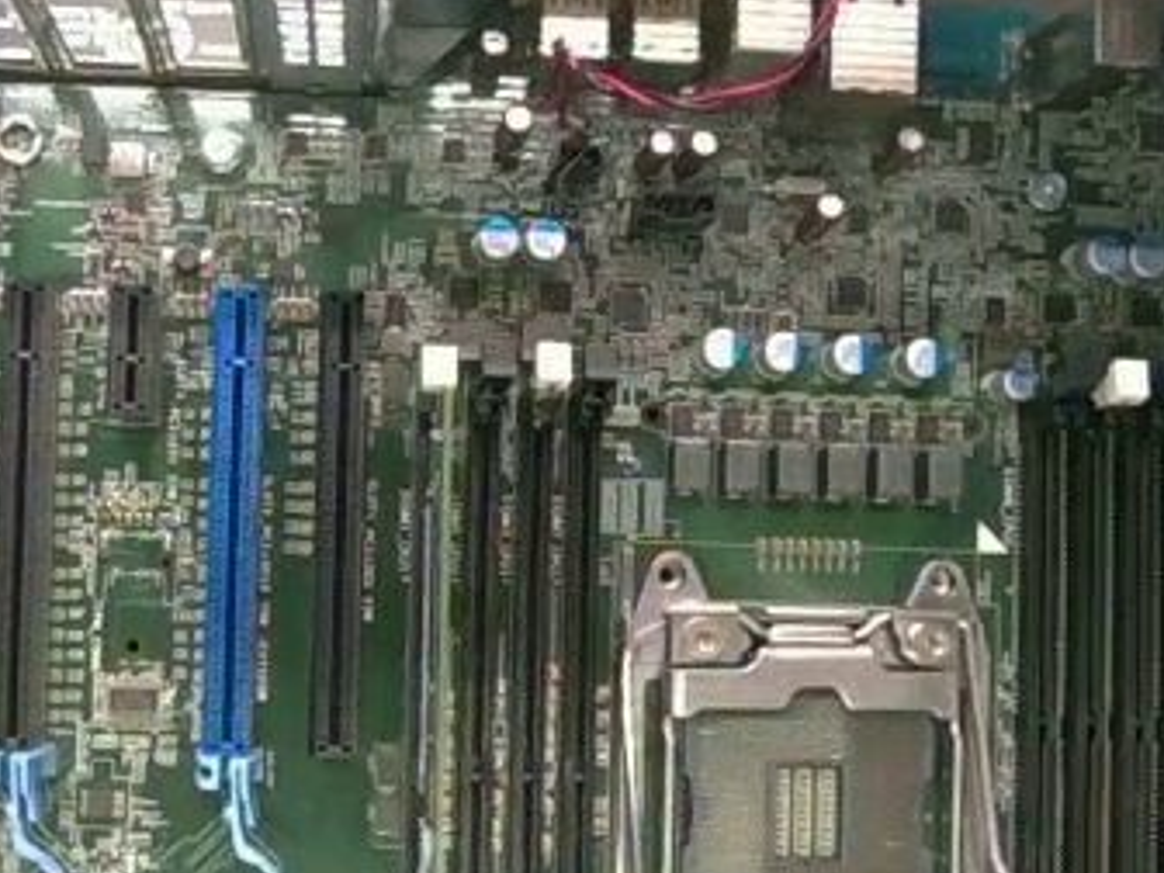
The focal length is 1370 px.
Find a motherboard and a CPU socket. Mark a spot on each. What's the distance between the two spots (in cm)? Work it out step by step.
Motherboard: pixel (479, 566), depth ≈ 27.3 cm
CPU socket: pixel (812, 871), depth ≈ 27.3 cm
Difference across the image ≈ 9.1 cm
Depth difference = 27.3 - 27.3 = 0.0 cm
Distance = √(difference across the image² + depth difference²) = √(9.1² + 0.0²) = 9.1 cm
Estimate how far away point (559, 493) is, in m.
0.274
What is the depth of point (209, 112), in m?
0.274
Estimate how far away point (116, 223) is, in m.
0.273
